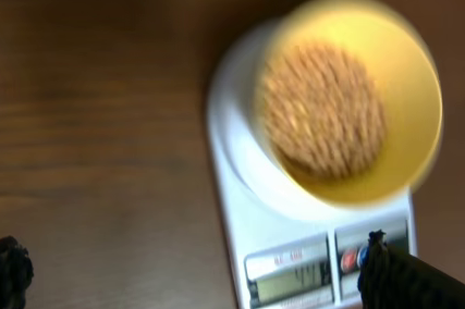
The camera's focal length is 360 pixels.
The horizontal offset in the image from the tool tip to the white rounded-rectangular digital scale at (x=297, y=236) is seven centimetres to the right.
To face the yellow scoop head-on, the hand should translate nine centimetres to the right and four centimetres up.
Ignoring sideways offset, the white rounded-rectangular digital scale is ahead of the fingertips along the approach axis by thirteen centimetres.
